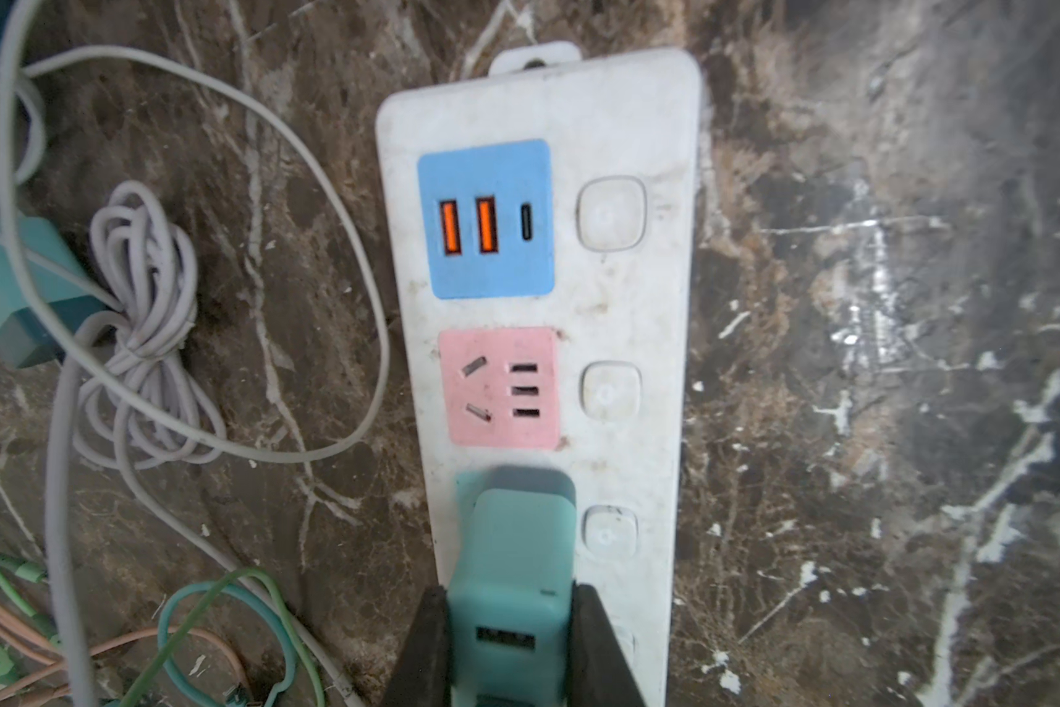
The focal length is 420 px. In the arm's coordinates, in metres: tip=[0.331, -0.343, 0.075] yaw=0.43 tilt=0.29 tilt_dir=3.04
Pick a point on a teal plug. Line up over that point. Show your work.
Teal plug: pixel (494, 594)
Where the gripper would land: (508, 604)
Error right in the picture ≈ 0.000 m
Error up in the picture ≈ 0.015 m
Picture right, in the arm's axes = (cos(yaw), sin(yaw)) = (cos(0.43), sin(0.43)) = (0.909, 0.417)
Picture up, in the arm's axes = (-sin(yaw), cos(yaw)) = (-0.417, 0.909)
Move = error right × picture right + error up × picture up = 0.000 × (0.909, 0.417) + 0.015 × (-0.417, 0.909) = (-0.006, 0.014) m
Target = tip + move = (0.331, -0.343) + (-0.006, 0.014) = (0.325, -0.329) m
Length of the move = √((-0.006)² + 0.014²) = 0.015 m
Lined up before moving (within 0.02 m)? 0.015 < 0.02, so yes
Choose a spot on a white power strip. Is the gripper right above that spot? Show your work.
White power strip: pixel (539, 163)
Where the gripper would land: (508, 604)
Error right in the picture ≈ 0.000 m
Error up in the picture ≈ 0.090 m
Picture right, in the arm's axes = (cos(yaw), sin(yaw)) = (cos(0.43), sin(0.43)) = (0.909, 0.417)
Picture up, in the arm's axes = (-sin(yaw), cos(yaw)) = (-0.417, 0.909)
Move = error right × picture right + error up × picture up = 0.000 × (0.909, 0.417) + 0.090 × (-0.417, 0.909) = (-0.038, 0.082) m
Target = tip + move = (0.331, -0.343) + (-0.038, 0.082) = (0.293, -0.261) m
Length of the move = √((-0.038)² + 0.082²) = 0.090 m
Lined up (within 0.02 m)? 0.090 ≥ 0.02, so no
